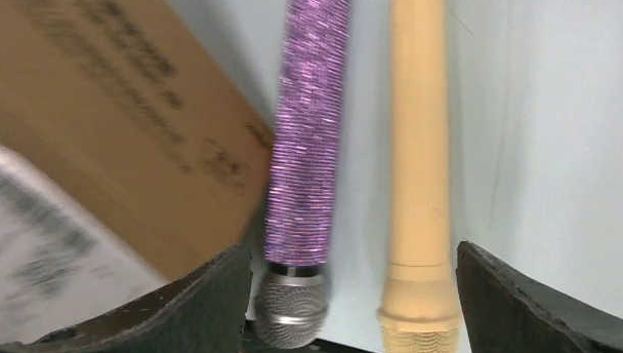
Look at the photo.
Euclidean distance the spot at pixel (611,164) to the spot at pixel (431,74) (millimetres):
107
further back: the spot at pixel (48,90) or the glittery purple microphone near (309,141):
glittery purple microphone near (309,141)
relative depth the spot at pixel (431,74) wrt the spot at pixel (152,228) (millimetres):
46
